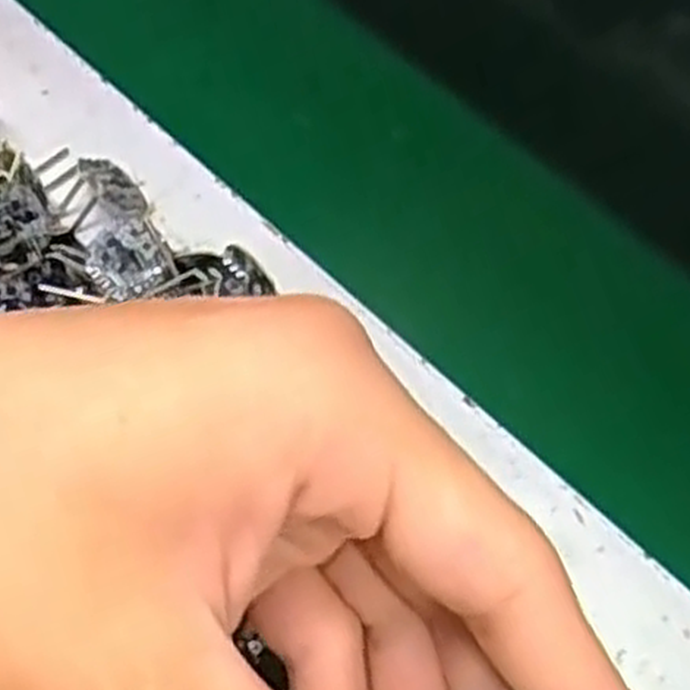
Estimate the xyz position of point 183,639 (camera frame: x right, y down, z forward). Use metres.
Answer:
(-0.021, 0.039, 0.134)

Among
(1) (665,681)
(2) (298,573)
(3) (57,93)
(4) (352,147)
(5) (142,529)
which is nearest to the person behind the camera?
(5) (142,529)

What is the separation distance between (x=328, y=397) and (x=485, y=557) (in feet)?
0.105

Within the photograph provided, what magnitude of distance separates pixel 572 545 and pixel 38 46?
25.3 cm

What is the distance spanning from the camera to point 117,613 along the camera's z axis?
13.2 centimetres

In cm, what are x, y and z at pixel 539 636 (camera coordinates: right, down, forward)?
(2.8, 4.2, 14.7)

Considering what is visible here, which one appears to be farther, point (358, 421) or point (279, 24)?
point (279, 24)

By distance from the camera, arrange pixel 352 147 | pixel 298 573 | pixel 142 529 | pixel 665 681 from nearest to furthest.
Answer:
pixel 142 529
pixel 298 573
pixel 665 681
pixel 352 147

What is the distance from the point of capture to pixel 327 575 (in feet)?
0.587

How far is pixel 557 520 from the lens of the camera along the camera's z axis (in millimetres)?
295

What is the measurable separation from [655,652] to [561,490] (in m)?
0.050

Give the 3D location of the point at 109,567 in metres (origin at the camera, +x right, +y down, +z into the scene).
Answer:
(-0.031, 0.029, 0.133)

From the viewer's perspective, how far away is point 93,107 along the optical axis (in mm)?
365

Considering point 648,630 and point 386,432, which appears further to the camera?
point 648,630

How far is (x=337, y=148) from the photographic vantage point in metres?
0.409

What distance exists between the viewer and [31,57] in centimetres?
37.0

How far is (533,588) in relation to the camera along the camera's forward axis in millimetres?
146

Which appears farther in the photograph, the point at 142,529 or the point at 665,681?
the point at 665,681

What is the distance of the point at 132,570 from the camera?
0.437ft

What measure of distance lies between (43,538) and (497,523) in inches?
2.43

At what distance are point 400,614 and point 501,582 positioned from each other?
3.8 cm

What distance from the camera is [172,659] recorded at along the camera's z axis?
0.133 metres
